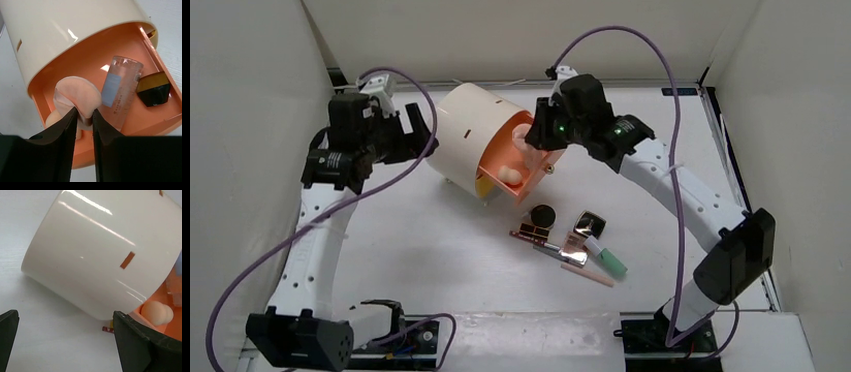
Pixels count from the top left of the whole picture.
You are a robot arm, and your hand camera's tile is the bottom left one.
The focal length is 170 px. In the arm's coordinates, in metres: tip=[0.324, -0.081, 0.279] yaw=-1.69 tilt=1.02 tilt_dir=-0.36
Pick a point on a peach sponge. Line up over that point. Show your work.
Peach sponge: at (156, 314)
Spot straight below the gripper: (27, 312)
Error right in the picture ~ 0.171 m
Error up in the picture ~ -0.003 m
Picture right, in the arm's axes = (cos(yaw), sin(yaw)) = (cos(-1.69), sin(-1.69)) = (-0.119, -0.993)
Picture up, in the arm's axes = (-sin(yaw), cos(yaw)) = (0.993, -0.119)
Move = error right * picture right + error up * picture up = 0.171 * (-0.119, -0.993) + (-0.003) * (0.993, -0.119) = (-0.023, -0.169) m
New position = tip + move = (0.324, -0.081) + (-0.023, -0.169) = (0.301, -0.250) m
Distance to move = sqrt((-0.023)**2 + (-0.169)**2) = 0.171 m
Lined up before moving (within 0.02 m)? 0.171 >= 0.02, so no
